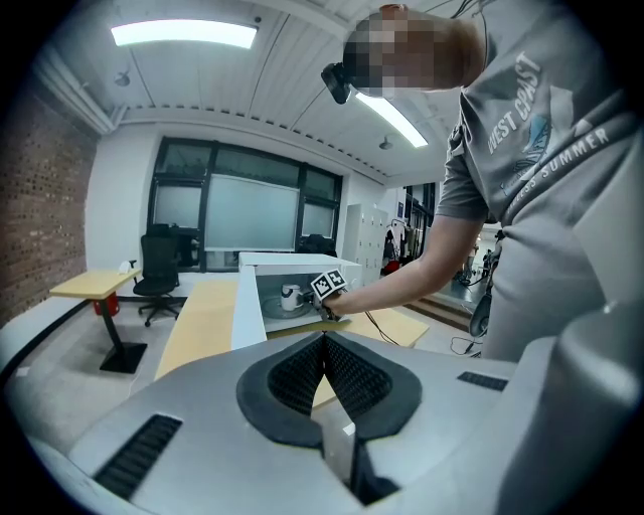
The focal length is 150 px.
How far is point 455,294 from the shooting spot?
9.591 feet

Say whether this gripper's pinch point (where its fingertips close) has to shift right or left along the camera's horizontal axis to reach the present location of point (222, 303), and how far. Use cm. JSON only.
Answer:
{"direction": "left", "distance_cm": 51.8}

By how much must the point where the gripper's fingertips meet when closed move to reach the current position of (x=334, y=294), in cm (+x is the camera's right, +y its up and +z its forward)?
(2.4, -5.7, 32.9)

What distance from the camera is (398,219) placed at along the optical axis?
14.398 feet

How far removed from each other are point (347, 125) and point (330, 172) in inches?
53.42

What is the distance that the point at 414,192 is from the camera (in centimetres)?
516.7

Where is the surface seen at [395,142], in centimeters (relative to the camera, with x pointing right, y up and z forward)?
(129.3, 205.7, 217.1)

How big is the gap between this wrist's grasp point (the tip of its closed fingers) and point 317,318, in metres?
0.520

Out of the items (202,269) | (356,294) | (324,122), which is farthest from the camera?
(202,269)

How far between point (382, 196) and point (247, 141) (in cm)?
346.1

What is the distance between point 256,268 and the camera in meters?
0.425

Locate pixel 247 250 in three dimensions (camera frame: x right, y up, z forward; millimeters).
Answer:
(-1449, 113, 2677)

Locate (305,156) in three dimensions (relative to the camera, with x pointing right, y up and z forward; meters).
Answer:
(-0.357, 1.965, 2.620)

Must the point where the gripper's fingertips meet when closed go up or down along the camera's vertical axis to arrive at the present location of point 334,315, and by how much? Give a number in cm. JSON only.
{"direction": "down", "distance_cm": 13.2}

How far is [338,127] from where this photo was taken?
2.037 metres

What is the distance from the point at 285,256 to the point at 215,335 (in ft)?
1.336

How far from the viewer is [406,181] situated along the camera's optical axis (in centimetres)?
328.5

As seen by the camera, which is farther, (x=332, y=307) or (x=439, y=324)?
(x=439, y=324)

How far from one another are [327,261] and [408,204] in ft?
18.034

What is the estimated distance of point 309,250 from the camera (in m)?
1.435

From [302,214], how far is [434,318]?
3.215 metres

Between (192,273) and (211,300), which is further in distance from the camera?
(192,273)

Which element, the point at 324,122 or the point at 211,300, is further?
the point at 324,122

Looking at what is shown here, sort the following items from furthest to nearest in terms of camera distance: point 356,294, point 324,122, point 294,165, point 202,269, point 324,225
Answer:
point 324,225, point 294,165, point 202,269, point 324,122, point 356,294

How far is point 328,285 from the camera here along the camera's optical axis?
44.0cm

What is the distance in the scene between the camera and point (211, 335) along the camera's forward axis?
42.7 cm

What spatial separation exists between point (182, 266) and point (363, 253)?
11.436 feet
